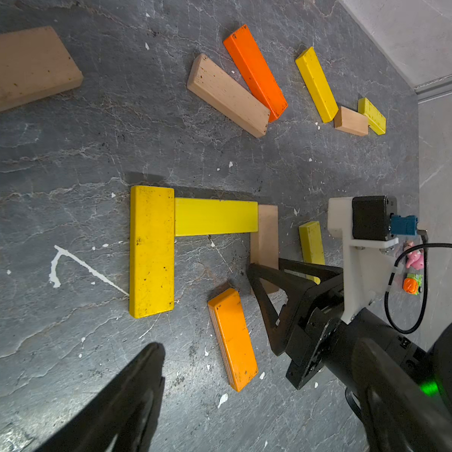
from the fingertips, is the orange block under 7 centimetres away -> no
